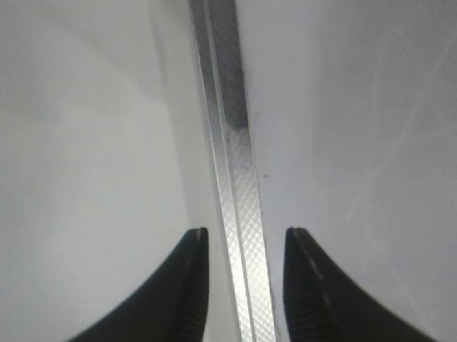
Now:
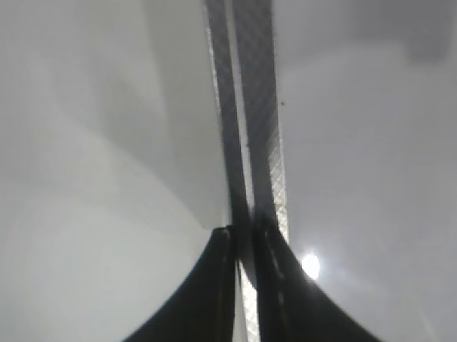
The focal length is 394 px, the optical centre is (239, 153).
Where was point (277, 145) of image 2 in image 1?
[242, 21]
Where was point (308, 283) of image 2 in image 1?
on the gripper
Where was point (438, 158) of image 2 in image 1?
[366, 35]
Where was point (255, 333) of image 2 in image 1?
[229, 193]
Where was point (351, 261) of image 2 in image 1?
[304, 127]
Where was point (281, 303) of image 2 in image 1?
on the gripper
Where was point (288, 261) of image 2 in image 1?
on the gripper
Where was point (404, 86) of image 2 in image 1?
out of view
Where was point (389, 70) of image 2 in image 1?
out of view
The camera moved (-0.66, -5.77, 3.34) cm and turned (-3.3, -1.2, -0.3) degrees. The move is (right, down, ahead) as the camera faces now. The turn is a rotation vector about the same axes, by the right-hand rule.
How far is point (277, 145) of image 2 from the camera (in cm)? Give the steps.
In image 1: (242, 21)
Lens distortion: small
With the camera's turn undone = (242, 21) rotated by (3.3, 1.2, 0.3) degrees = (251, -5)
Disparity in y = -5 − 145 = -150 px
Pixels from centre = -5 − 153 = -158 px
Depth = (focal length × move down − pixels from centre × move ahead) ÷ disparity = (394 × (-5.77) − (-158) × 3.34) ÷ (-150) = (-2273.38 − (-527.72)) ÷ (-150) = -1745.66 ÷ (-150) = 11.6 cm
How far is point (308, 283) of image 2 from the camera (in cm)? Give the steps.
In image 1: it moves with the camera, so can't triangulate
Depth ≈ 8.6 cm
